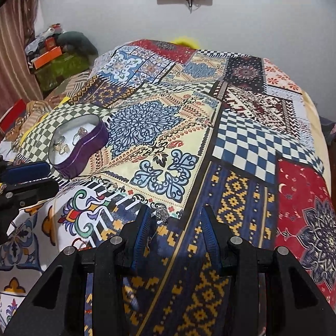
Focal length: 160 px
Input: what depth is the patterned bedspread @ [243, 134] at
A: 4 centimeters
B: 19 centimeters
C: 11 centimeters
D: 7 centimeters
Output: B
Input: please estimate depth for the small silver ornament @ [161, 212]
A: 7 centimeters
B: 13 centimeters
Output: B
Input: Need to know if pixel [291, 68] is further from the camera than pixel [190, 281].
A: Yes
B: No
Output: A
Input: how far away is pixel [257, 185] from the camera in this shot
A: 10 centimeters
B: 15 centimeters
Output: B
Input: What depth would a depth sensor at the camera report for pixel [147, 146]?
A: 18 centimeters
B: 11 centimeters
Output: A
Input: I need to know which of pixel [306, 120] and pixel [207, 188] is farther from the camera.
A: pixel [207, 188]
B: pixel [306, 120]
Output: B
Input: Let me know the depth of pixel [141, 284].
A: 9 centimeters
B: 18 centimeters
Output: A
